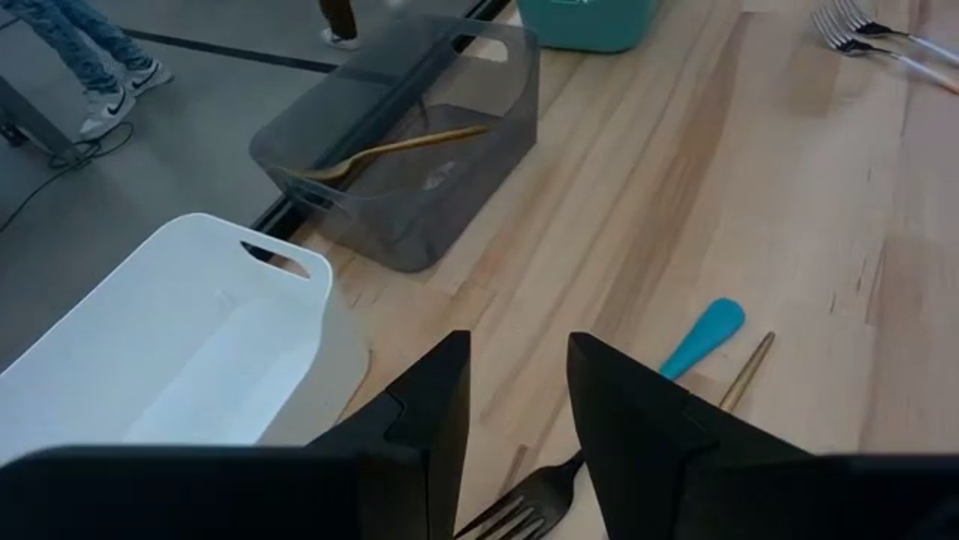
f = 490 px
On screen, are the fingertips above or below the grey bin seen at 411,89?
Below.
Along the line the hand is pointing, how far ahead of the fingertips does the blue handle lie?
15.6 cm.
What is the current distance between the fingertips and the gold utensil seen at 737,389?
19.6 cm.
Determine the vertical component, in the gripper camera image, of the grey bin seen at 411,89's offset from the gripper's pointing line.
6.3 cm up.
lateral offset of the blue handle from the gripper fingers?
12.7 cm to the right.
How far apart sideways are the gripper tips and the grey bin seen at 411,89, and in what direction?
7.9 cm to the left.
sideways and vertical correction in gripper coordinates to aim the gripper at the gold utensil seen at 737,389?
12.4 cm to the right / 8.9 cm down.
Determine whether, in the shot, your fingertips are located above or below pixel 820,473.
Above.
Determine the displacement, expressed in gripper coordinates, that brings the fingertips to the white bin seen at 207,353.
19.7 cm to the left / 10.6 cm down / 19.1 cm forward.
